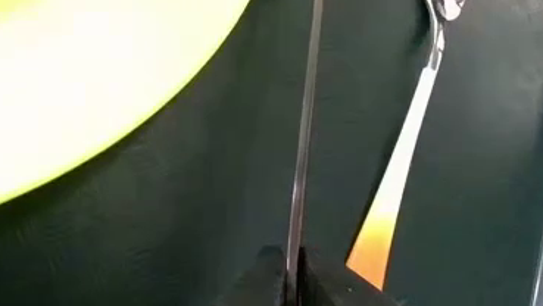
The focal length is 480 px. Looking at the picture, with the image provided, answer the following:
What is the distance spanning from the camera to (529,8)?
0.23 m

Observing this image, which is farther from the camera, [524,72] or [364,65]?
[524,72]

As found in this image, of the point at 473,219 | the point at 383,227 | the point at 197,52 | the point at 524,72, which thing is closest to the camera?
the point at 197,52

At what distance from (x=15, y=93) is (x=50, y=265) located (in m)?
0.04

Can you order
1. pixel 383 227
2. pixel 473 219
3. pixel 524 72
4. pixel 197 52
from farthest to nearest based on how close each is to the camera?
pixel 524 72
pixel 473 219
pixel 383 227
pixel 197 52

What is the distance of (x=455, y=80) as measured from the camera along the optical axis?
0.20 m

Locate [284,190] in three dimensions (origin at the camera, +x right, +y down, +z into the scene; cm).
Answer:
(0.4, 1.2, 14.5)

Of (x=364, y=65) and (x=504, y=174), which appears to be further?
(x=504, y=174)

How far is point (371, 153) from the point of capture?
16.5 centimetres

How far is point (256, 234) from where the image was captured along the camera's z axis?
0.14m

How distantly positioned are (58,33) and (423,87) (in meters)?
0.13

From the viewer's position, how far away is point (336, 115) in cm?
16.0

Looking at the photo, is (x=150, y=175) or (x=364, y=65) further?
(x=364, y=65)

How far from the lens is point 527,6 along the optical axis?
0.23m

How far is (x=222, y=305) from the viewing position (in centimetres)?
7.3

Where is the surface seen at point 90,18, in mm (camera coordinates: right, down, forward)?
(-42, -31, 112)

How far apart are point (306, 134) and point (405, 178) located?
0.140 feet

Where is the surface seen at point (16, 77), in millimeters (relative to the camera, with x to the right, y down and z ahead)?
(-54, -16, 100)

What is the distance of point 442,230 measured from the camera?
17.6cm

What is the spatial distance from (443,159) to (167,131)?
10.8 centimetres

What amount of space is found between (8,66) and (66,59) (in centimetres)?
1.2

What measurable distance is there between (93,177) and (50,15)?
0.04 m

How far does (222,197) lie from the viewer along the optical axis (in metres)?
0.13
